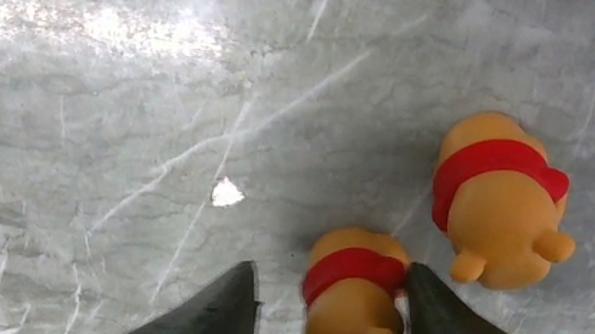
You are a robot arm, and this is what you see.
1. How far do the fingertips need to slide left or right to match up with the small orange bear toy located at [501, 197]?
I'd say 3.8 cm right.
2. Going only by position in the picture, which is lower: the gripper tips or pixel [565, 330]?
Pixel [565, 330] is lower in the picture.
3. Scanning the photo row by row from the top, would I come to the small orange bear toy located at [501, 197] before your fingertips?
Yes.
